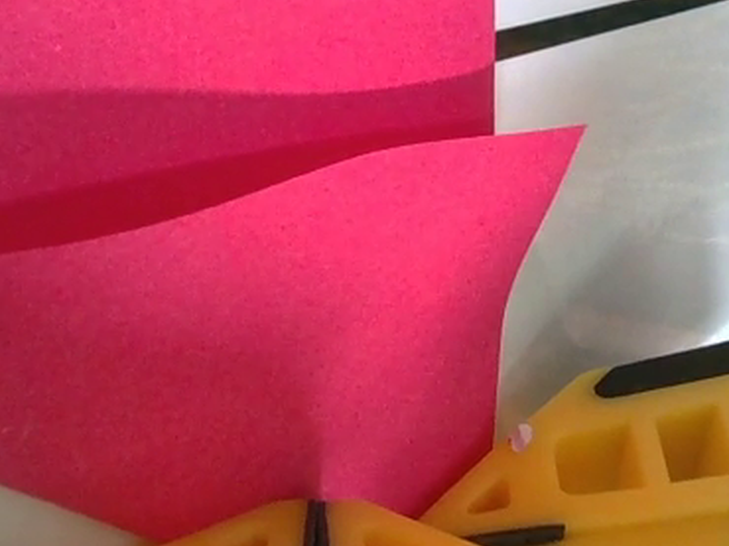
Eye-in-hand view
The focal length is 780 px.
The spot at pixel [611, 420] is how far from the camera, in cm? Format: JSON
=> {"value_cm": 11.0}
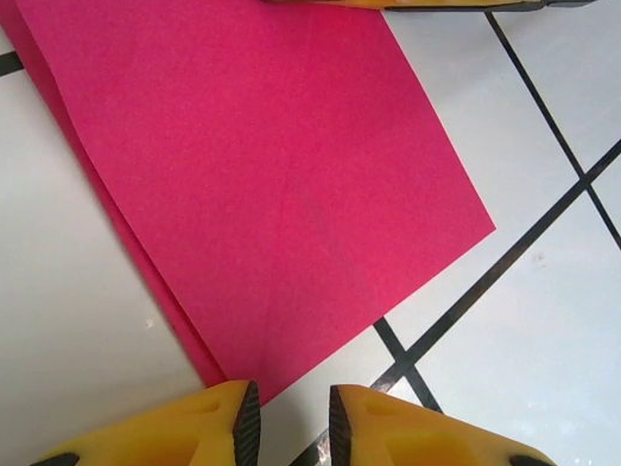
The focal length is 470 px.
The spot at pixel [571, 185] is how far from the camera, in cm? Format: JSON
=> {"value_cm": 16.0}
